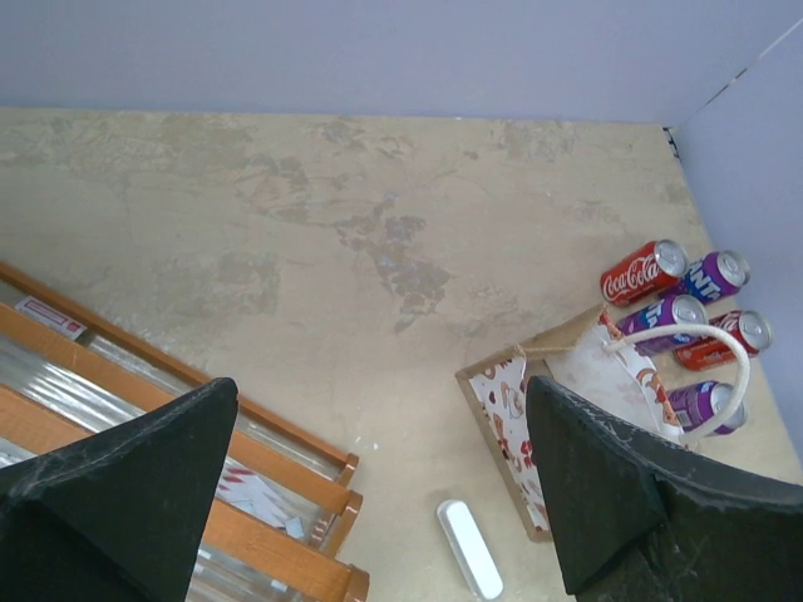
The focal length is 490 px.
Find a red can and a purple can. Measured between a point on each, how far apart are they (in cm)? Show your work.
Red can: at (656, 266), depth ≈ 62.2 cm
Purple can: at (715, 276), depth ≈ 64.9 cm
Gap in the image plane ≈ 9.5 cm
Depth gap = 64.9 - 62.2 = 2.7 cm
Total distance = sqrt(gap in the image plane^2 + depth gap^2) = sqrt(9.5^2 + 2.7^2) = 9.9 cm
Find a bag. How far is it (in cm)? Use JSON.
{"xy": [622, 376], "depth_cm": 55.1}
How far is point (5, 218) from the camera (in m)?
0.548
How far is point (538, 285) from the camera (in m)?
0.701
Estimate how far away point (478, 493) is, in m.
0.579
